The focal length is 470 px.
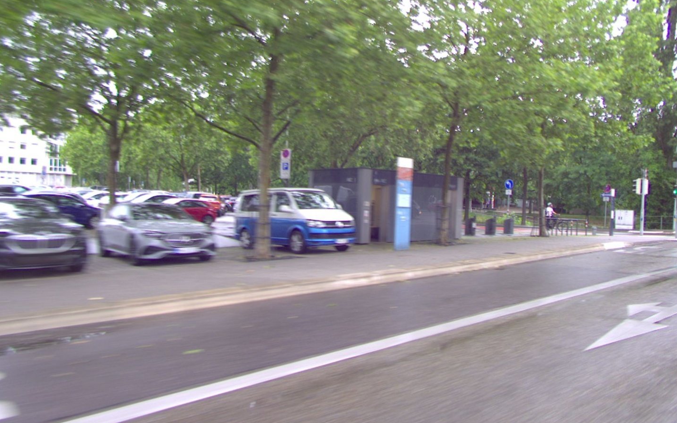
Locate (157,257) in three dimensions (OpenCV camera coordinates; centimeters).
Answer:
(-398, 98, 1029)

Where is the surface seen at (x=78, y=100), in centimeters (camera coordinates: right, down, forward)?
(-1063, -437, 1909)

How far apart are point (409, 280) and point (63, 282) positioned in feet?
20.9

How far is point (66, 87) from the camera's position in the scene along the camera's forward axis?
15734 mm

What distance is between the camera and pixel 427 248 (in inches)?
577

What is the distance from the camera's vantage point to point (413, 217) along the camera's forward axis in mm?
18195

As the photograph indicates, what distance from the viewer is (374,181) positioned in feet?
54.7

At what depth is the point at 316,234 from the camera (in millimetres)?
13210

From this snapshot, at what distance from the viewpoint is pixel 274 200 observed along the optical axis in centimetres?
1460

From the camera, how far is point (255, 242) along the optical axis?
474 inches

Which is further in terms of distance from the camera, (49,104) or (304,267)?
(49,104)

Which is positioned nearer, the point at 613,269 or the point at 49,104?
the point at 613,269

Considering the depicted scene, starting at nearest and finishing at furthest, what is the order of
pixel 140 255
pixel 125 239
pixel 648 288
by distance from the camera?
pixel 648 288 < pixel 140 255 < pixel 125 239

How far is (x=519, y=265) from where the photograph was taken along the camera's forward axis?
12.3 meters

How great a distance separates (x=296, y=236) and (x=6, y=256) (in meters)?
7.14

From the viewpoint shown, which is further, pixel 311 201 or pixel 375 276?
pixel 311 201

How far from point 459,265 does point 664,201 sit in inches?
1244

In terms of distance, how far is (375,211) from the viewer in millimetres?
19338

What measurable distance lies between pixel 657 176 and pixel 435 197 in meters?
23.5

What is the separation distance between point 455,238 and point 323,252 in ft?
26.9

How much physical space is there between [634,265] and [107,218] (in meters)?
14.0

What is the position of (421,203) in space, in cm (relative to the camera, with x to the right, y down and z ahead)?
(327, -28, 1849)

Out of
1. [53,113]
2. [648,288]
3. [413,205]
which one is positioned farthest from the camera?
[53,113]
